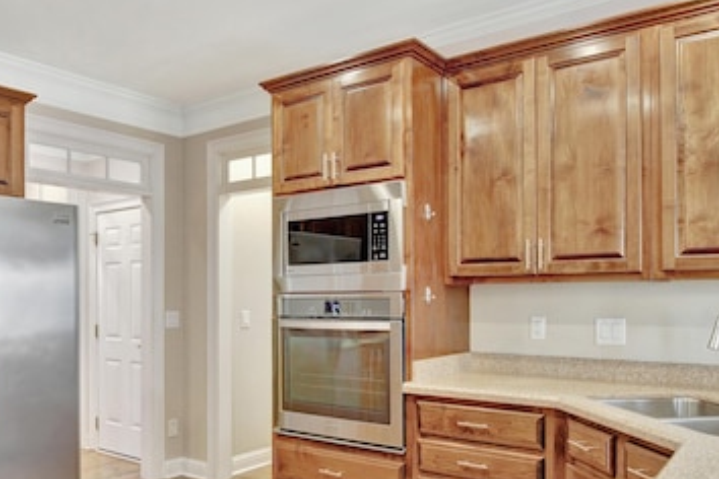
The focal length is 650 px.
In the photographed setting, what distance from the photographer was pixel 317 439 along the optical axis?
3.14 meters

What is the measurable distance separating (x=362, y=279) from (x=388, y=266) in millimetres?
150

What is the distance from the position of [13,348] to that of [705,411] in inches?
112

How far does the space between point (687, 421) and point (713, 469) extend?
37.7 inches

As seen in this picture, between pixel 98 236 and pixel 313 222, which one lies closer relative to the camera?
pixel 313 222

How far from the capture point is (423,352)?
303 centimetres

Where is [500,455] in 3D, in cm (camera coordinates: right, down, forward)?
(58, 90, 267)

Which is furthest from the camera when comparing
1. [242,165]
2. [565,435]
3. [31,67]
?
[242,165]

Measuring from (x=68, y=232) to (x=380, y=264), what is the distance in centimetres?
145

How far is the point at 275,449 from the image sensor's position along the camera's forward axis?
3.28 m

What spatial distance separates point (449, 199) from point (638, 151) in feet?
2.72

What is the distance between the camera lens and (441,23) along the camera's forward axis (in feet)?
11.6

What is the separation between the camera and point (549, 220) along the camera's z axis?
117 inches

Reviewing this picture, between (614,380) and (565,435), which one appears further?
(614,380)

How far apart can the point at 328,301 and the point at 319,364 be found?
0.32 meters

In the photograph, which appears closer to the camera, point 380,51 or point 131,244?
point 380,51

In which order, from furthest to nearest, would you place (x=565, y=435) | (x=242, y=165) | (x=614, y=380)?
1. (x=242, y=165)
2. (x=614, y=380)
3. (x=565, y=435)

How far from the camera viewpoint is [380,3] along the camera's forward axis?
10.8 feet

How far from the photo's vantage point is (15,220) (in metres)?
2.72

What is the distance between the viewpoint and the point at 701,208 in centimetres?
264

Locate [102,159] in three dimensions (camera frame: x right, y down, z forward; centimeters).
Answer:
(-176, -54, 434)

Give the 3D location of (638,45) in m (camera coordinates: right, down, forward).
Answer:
(1.11, -0.77, 2.82)

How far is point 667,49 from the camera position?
2757 mm
